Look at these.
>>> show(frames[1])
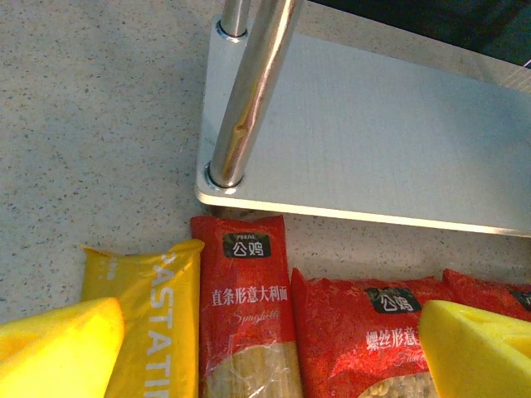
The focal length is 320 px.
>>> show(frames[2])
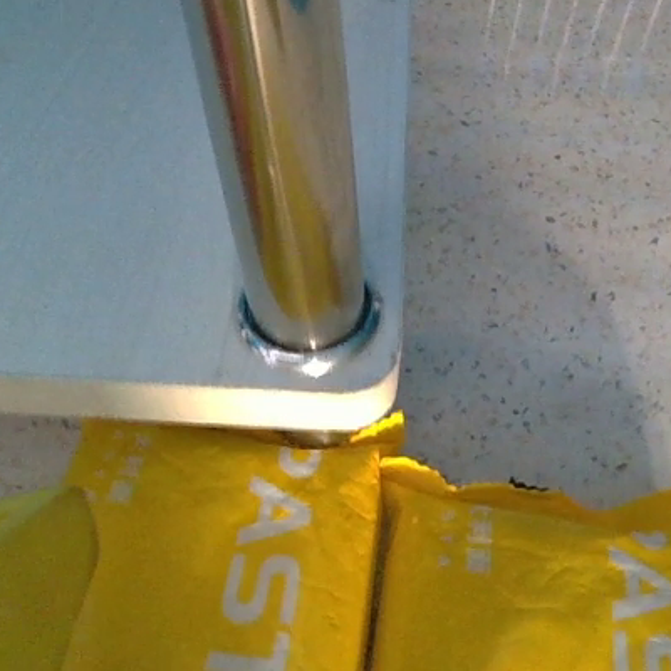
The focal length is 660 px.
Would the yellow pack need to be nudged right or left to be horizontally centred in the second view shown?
left
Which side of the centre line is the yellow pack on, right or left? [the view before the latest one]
left
